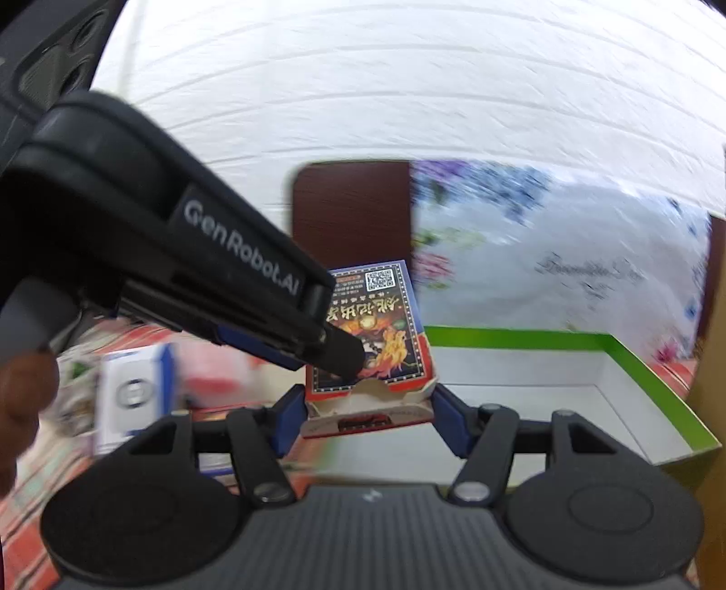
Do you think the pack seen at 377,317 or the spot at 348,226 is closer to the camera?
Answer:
the pack seen at 377,317
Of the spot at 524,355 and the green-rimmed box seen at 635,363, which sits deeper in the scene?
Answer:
the spot at 524,355
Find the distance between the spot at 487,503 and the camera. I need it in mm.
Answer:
52 mm
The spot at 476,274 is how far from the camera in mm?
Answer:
387 mm
